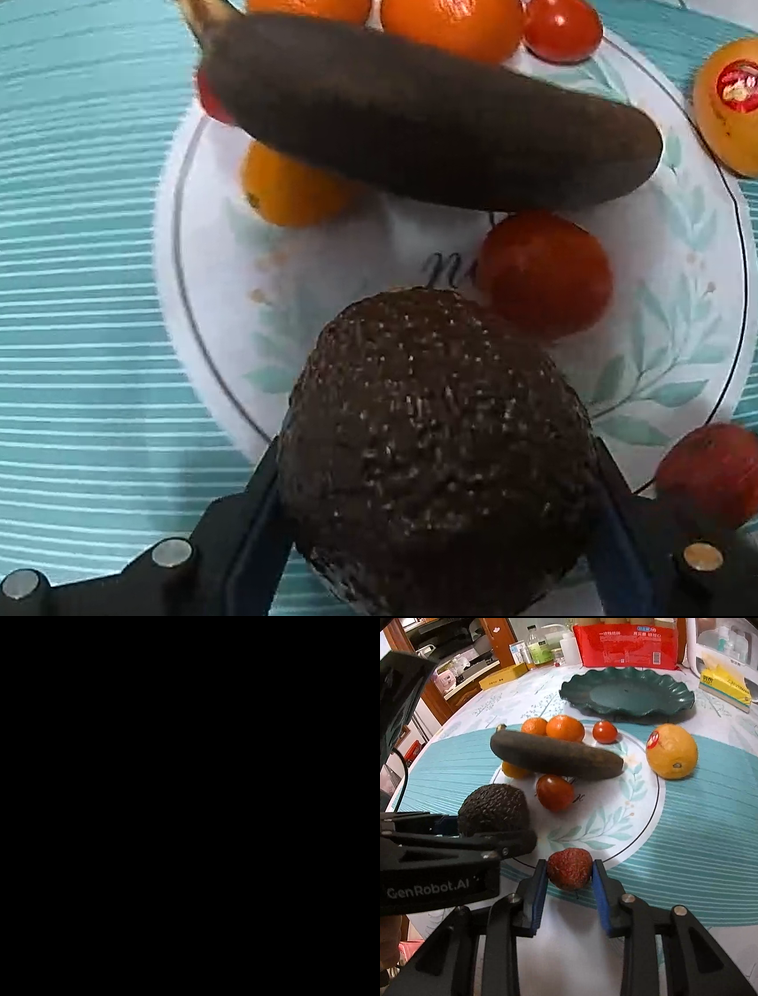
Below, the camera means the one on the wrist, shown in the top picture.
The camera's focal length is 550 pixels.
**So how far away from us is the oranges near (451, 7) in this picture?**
Approximately 5.5 inches

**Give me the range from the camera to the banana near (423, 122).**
Approximately 4.2 inches

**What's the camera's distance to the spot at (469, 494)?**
Approximately 3.0 inches

